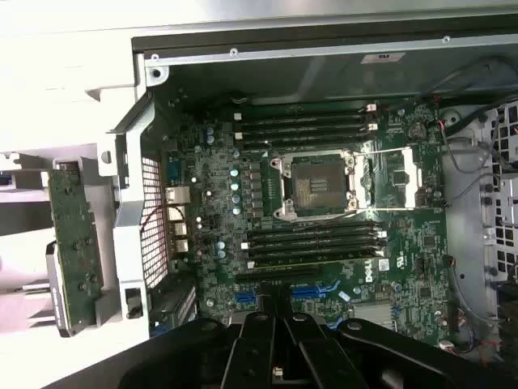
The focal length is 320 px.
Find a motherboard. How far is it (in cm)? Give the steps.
Pixel: (317, 198)
Endpoints: (169, 222), (444, 222)
Apparent span = 444 - 169 = 275 px
Actual span ≈ 30.7 cm
Distance from the camera = focal length · actual span / apparent span = 320 · 30.7 / 275 = 35.7 cm
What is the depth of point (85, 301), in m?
0.319
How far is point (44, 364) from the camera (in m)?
0.379
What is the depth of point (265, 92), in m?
0.315
